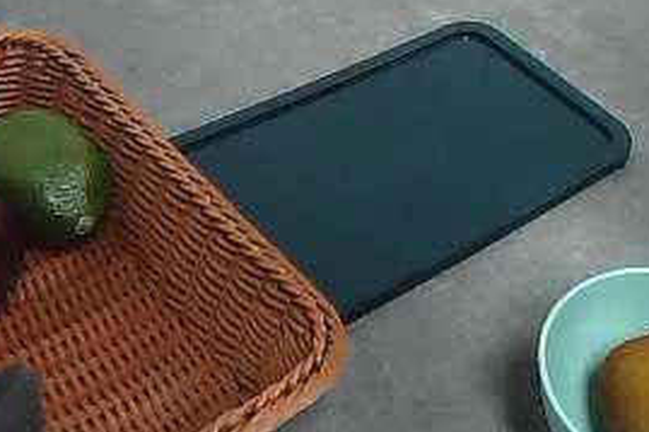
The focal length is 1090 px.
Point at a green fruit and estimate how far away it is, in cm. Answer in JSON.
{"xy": [54, 179], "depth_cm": 52.2}
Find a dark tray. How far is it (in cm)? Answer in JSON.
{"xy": [396, 162], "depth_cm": 63.9}
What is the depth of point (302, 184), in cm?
61.7
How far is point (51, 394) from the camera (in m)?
0.488
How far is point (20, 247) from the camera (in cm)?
51.2
